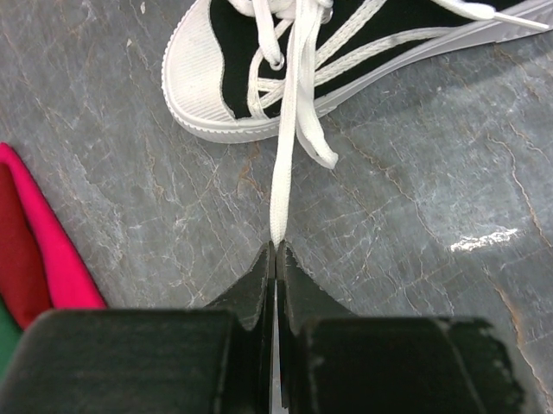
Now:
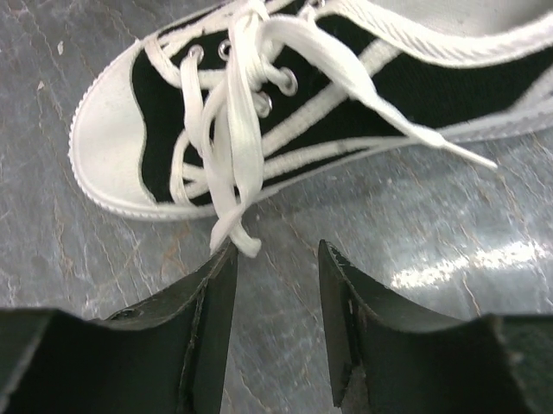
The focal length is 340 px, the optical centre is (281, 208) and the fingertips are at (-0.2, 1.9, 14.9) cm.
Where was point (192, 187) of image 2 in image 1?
[266, 98]
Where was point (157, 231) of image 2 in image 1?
[232, 155]
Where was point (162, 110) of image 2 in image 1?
[236, 40]
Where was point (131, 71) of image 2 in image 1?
[209, 9]
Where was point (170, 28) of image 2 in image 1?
out of view
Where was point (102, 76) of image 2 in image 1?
[184, 19]
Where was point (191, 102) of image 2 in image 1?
[263, 22]
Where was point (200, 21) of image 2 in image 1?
out of view
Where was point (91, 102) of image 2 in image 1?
[177, 40]
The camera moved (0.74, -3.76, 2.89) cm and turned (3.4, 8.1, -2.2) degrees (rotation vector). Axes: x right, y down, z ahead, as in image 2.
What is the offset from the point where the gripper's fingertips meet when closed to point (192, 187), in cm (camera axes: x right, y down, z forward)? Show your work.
Same point in image 1: (266, 98)
Lens distortion: small
With the camera's turn undone = (266, 98) rotated by (-3.4, -8.1, 2.2) degrees = (222, 117)
Parallax in y = 117 - 187 = -70 px
Pixels from centre = 117 - 208 = -91 px
Depth = (focal length × move down - pixels from centre × move ahead) / parallax = (340 × (-3.76) - (-91) × 2.89) / (-70) = (-1278.4 - (-262.99)) / (-70) = -1015.41 / (-70) = 14.5 cm
Right of the camera = (x - centre x) × depth / focal length = (192 - 281) × 14.5 / 340 = -3.8 cm
Down from the camera = (y - centre y) × depth / focal length = (187 - 208) × 14.5 / 340 = -0.9 cm
Offset = (right, down, depth) - fingertips = (-3.8, -0.9, 14.5) - (-0.2, 1.9, 14.9) = (-3.6, -2.8, -0.4) cm
Would the fingertips close on that exact spot? no
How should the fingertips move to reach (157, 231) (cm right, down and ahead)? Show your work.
Same point in image 1: (232, 155)
Lens distortion: small
With the camera's turn undone = (232, 155) rotated by (-3.4, -8.1, 2.2) degrees = (184, 171)
Parallax in y = 171 - 231 = -60 px
Pixels from centre = 171 - 208 = -37 px
Depth = (focal length × move down - pixels from centre × move ahead) / parallax = (340 × (-3.76) - (-37) × 2.89) / (-60) = (-1278.4 - (-106.93)) / (-60) = -1171.47 / (-60) = 19.5 cm
Right of the camera = (x - centre x) × depth / focal length = (157 - 281) × 19.5 / 340 = -7.1 cm
Down from the camera = (y - centre y) × depth / focal length = (231 - 208) × 19.5 / 340 = 1.3 cm
Offset = (right, down, depth) - fingertips = (-7.1, 1.3, 19.5) - (-0.2, 1.9, 14.9) = (-6.9, -0.6, 4.6) cm
Would the fingertips close on that exact spot? no
